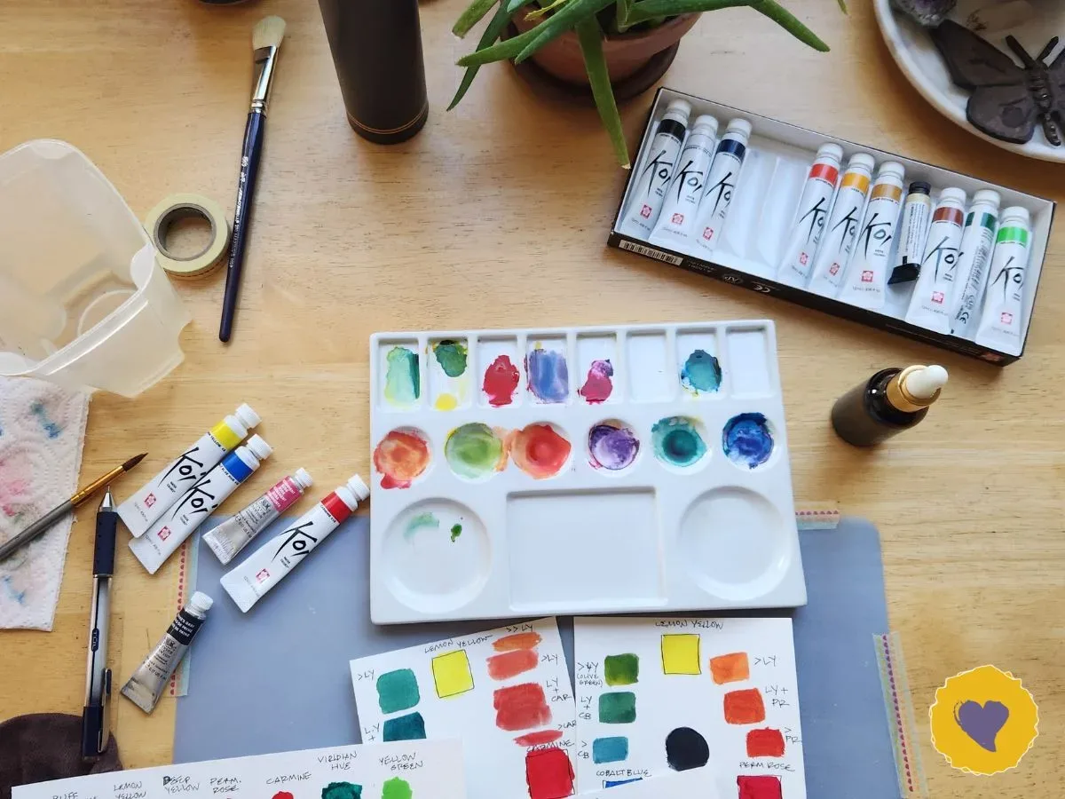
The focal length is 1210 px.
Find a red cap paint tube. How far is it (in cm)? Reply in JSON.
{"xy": [292, 544], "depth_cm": 65.9}
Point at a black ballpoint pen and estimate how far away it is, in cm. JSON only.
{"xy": [100, 635], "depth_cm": 64.4}
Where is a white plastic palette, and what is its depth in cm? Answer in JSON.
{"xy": [580, 470], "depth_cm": 66.2}
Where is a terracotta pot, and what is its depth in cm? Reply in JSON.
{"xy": [613, 49], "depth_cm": 64.3}
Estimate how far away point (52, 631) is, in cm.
65.0
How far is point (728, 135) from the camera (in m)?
0.702
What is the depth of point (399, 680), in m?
0.643
